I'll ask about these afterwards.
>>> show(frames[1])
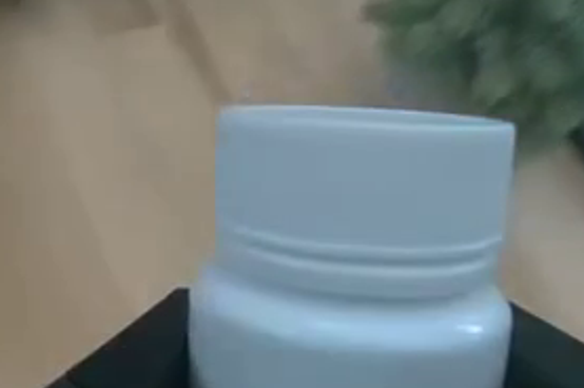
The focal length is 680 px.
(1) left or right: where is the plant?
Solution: right
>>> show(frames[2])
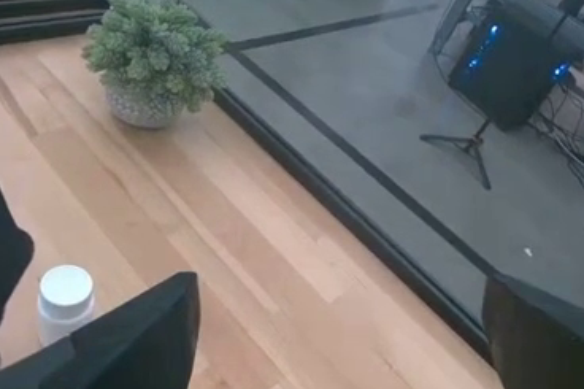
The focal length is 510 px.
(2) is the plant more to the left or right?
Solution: left
